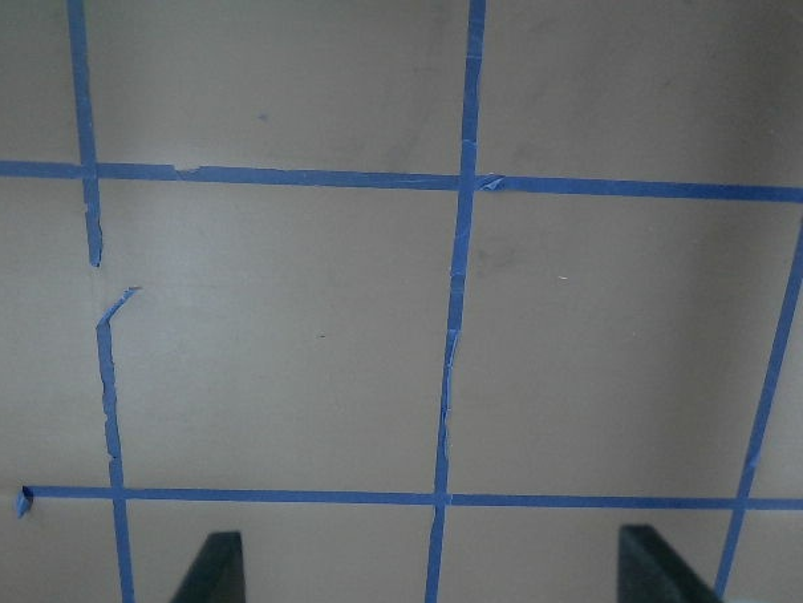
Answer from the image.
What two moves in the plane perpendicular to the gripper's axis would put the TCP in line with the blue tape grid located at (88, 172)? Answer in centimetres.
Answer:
20.2 cm left, 12.8 cm up
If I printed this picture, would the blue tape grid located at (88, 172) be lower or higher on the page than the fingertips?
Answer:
higher
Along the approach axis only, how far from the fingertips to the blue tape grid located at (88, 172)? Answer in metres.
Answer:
0.246 m
